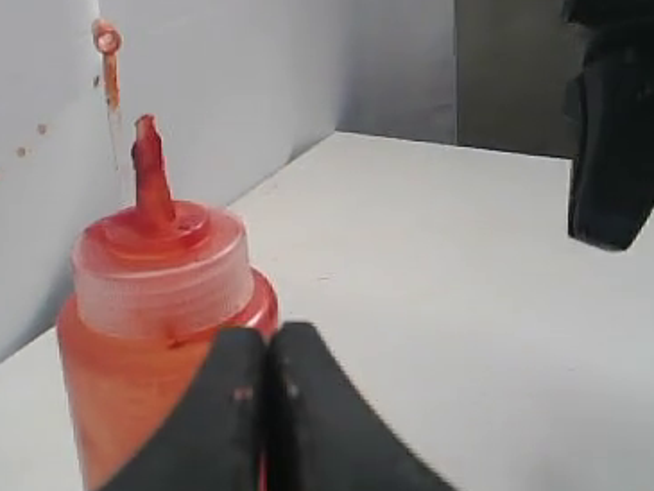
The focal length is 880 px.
When you look at this picture and think about how far things are from the camera, which would you say is nearer, the spot at column 196, row 58 or the spot at column 585, row 398? Reply in plain English.
=> Looking at the spot at column 196, row 58 and the spot at column 585, row 398, the camera sits closer to the spot at column 585, row 398.
Estimate the distance from the camera to the spot at column 74, row 194. Reply in plain English.
=> The distance from the camera to the spot at column 74, row 194 is 559 mm.
Depth to the spot at column 264, row 137, please. Reply in plain English.
=> Along the camera's viewing axis, the spot at column 264, row 137 is 759 mm out.
What's the camera's distance to the spot at column 85, row 169? Reply in plain English.
=> The distance from the camera to the spot at column 85, row 169 is 562 mm.
Checking: how far is the spot at column 74, row 194 from the spot at column 85, row 169? Reply in plain English.
=> The vector from the spot at column 74, row 194 to the spot at column 85, row 169 has a length of 18 mm.
